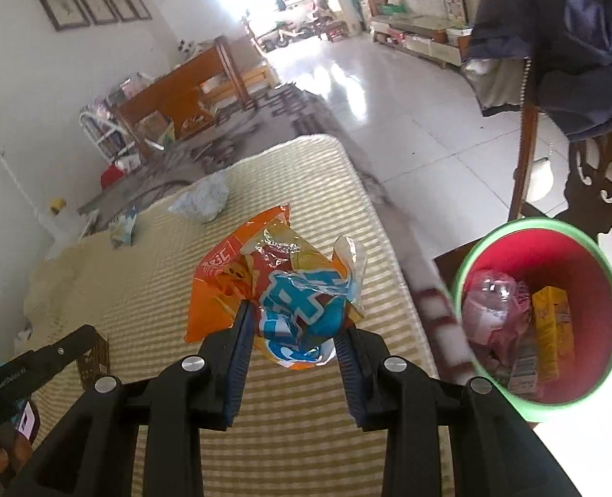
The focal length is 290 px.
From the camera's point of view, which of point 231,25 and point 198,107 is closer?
point 198,107

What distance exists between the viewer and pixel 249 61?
292.8 centimetres

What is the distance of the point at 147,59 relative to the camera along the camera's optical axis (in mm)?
1841

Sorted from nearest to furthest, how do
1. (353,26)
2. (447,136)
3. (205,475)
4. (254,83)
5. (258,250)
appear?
(258,250), (205,475), (447,136), (254,83), (353,26)

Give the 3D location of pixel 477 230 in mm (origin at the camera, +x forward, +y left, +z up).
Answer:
(1089, -726, 69)

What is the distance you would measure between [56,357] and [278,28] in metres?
5.610

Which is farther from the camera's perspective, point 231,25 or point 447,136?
point 231,25

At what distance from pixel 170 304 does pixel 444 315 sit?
12.03 inches

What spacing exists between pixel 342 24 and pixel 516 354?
5244mm

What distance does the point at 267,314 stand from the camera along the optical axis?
108 millimetres

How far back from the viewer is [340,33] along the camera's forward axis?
3.941m

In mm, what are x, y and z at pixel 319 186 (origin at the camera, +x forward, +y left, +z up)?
(370, -17, 79)

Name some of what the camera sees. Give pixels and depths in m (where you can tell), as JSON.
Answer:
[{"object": "shiny white floor", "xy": [411, 117], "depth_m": 1.780}, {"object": "dark blue jacket", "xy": [578, 40]}, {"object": "yellow box", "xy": [552, 326]}, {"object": "wooden chair", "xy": [597, 174]}, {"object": "bin", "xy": [606, 279]}]

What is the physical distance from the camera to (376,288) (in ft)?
0.822

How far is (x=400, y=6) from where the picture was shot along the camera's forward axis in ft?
8.255

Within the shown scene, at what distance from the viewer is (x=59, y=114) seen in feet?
2.708

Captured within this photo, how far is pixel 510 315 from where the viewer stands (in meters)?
0.328

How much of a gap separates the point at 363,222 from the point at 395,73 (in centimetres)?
274.2
